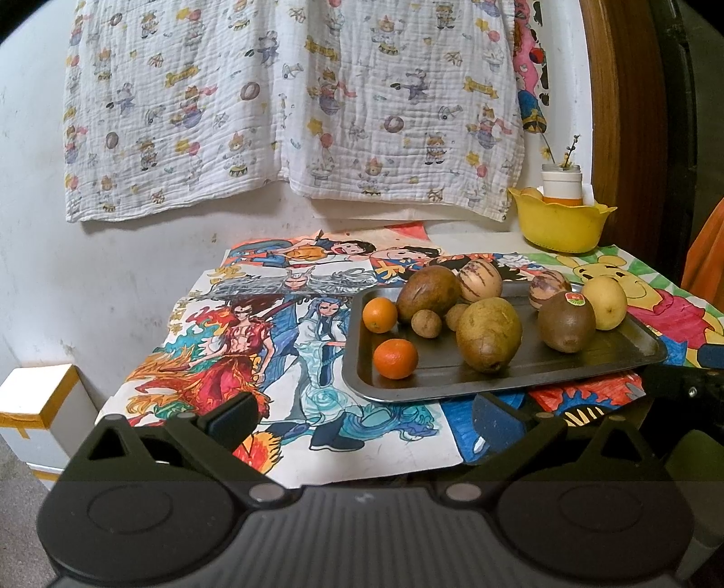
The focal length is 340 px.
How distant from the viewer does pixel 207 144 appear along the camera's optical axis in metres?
0.506

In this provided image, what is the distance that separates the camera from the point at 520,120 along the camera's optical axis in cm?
53.2

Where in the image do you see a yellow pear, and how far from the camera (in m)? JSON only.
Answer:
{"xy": [603, 301], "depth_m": 0.265}

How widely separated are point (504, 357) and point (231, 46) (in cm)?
64.6

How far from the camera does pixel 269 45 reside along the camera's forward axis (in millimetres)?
434

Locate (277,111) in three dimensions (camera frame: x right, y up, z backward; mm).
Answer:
(-157, 357, -498)

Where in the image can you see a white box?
[41, 406]

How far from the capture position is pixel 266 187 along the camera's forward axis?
0.577m

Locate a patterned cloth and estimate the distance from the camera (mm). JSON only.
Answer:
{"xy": [288, 105], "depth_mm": 463}

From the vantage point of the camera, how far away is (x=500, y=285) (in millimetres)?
339

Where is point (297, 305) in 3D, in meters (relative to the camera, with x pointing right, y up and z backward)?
(-0.075, 0.009, -0.363)

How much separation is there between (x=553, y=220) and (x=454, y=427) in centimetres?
46.1

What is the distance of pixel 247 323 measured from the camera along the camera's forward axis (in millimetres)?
333

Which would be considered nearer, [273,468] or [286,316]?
[273,468]

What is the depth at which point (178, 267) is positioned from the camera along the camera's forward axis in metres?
0.613

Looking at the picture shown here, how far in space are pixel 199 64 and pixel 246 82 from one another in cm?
12.3

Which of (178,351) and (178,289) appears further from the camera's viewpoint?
(178,289)

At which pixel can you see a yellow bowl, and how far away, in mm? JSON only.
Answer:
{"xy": [560, 226], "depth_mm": 495}

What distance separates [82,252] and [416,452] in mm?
803

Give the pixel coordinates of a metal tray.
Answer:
(611, 358)

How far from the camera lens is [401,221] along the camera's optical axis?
628 millimetres

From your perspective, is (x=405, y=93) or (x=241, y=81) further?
(x=405, y=93)
